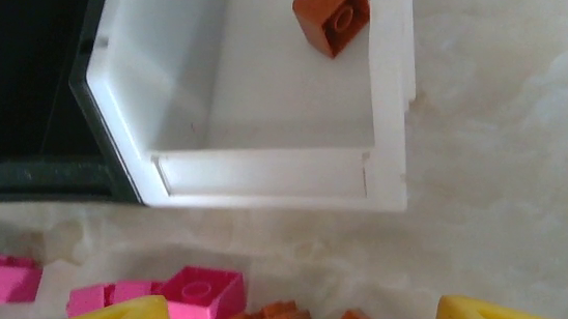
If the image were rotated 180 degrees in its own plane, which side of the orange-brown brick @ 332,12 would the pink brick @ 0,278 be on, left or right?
Right.
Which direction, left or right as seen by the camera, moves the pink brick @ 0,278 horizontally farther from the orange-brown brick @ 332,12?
Left.
